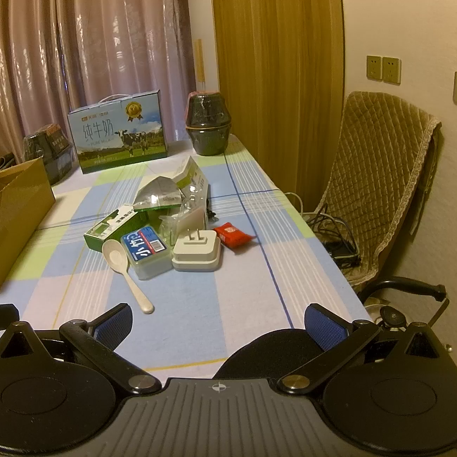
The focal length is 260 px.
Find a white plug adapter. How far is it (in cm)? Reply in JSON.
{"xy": [196, 251], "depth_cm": 34.7}
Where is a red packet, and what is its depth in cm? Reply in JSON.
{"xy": [233, 235], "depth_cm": 38.0}
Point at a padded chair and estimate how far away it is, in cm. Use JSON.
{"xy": [374, 175], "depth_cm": 71.3}
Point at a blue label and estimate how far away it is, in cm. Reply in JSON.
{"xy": [147, 251], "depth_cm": 35.1}
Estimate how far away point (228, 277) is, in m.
0.344
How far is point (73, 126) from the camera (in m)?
0.623
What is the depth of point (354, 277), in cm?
75.5
